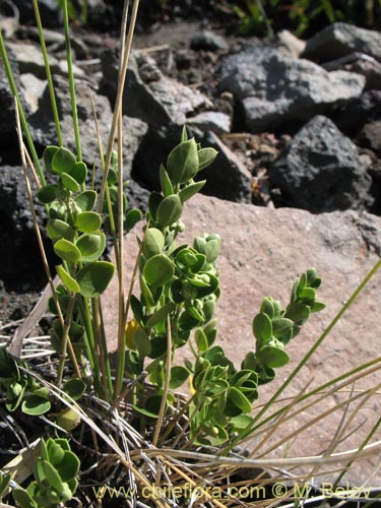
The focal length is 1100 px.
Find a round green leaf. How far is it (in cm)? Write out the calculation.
Position in the image: (183, 162)
Endpoints: (175, 183), (192, 138)
Size in pixels = sqrt((192 - 175)^2 + (183 - 138)^2) = 48 px
True size ≈ 2.0 cm
Depth = focal length * true size / size in pixels = 1100 * 2.0 / 48 = 45.8 cm
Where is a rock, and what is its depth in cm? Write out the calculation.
Position in the image: (283, 88)
Endpoints: (220, 82), (360, 94)
Size in pixels = sqrt((360 - 220)^2 + (94 - 82)^2) = 141 px
True size ≈ 10.8 cm
Depth = focal length * true size / size in pixels = 1100 * 10.8 / 141 = 84.3 cm
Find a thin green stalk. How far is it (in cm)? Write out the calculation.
Position in the image: (165, 384)
Endpoints: (155, 445), (169, 316)
Size in pixels = sqrt((169 - 155)^2 + (445 - 316)^2) = 130 px
True size ≈ 5.3 cm
Depth = focal length * true size / size in pixels = 1100 * 5.3 / 130 = 44.8 cm
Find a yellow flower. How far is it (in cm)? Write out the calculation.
Position in the image: (131, 333)
Endpoints: (130, 348), (133, 318)
Size in pixels = sqrt((133 - 130)^2 + (348 - 318)^2) = 30 px
True size ≈ 1.4 cm
Depth = focal length * true size / size in pixels = 1100 * 1.4 / 30 = 51.3 cm
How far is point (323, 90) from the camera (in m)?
0.84
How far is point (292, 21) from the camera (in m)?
1.02
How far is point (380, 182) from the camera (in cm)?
77.4
